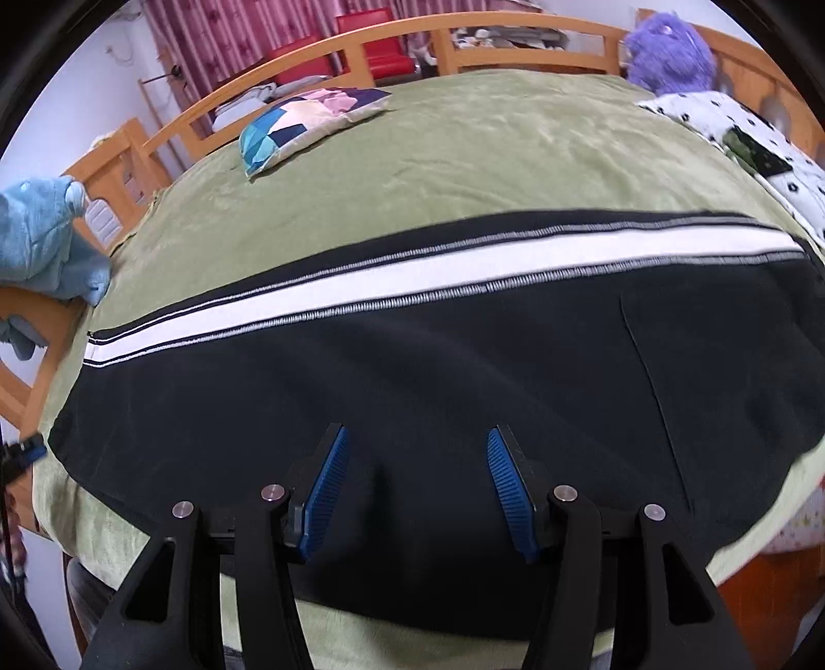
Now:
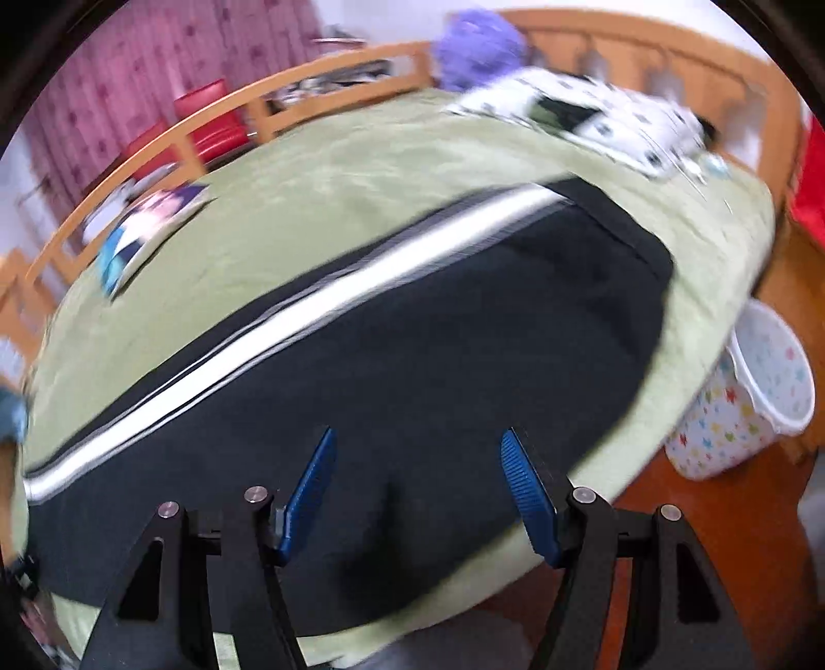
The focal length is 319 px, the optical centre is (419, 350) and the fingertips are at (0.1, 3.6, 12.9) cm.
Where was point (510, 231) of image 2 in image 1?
[771, 258]
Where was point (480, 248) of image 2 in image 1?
[749, 263]
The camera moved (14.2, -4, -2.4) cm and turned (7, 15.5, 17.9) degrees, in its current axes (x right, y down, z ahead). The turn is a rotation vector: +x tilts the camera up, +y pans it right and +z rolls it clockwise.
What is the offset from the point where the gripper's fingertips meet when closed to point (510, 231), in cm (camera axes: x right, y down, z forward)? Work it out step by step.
In image 1: (771, 258)
Lens distortion: too large to triangulate
Depth ≈ 24.4 cm
Right of the camera ≈ 7.6 cm
Down from the camera ≈ -9.9 cm
Offset = (right, down, depth) - fingertips = (7.6, -9.9, 24.4) - (0.1, 3.6, 12.9) = (7.5, -13.5, 11.5) cm
Is that point where the fingertips would close? no
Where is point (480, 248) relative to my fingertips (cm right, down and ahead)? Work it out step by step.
In image 1: (749, 263)
Lens distortion: too large to triangulate
Depth ≈ 24.6 cm
Right of the camera ≈ 5.0 cm
Down from the camera ≈ -8.3 cm
Offset = (right, down, depth) - fingertips = (5.0, -8.3, 24.6) - (0.1, 3.6, 12.9) = (4.9, -11.9, 11.7) cm
Is that point where the fingertips would close? no
